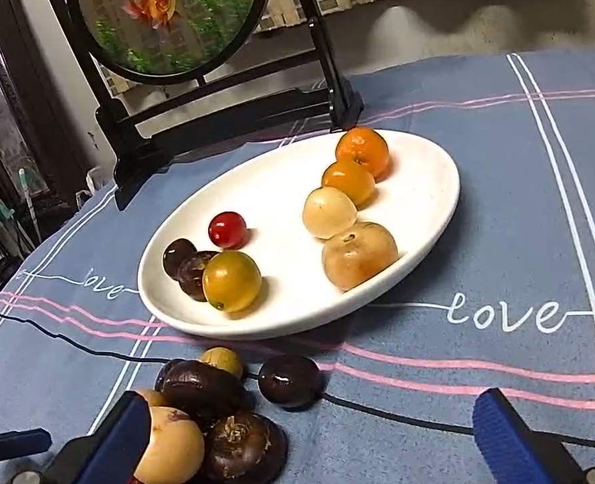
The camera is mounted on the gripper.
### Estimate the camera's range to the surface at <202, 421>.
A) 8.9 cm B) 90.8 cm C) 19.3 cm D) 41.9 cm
C

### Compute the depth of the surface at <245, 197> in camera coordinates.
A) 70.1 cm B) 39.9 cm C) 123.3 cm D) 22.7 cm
B

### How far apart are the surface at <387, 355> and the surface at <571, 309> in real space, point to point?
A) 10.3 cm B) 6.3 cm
A

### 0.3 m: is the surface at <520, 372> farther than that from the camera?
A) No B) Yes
A

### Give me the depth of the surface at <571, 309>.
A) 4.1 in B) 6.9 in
B

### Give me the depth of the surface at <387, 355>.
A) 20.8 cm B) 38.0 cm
A

